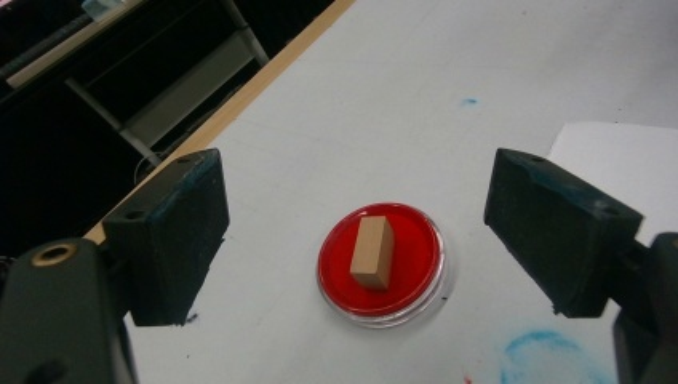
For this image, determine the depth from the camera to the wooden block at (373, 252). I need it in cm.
roughly 18.4 centimetres
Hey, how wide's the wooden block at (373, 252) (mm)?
roughly 21 millimetres
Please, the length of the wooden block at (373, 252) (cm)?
roughly 3.9 centimetres
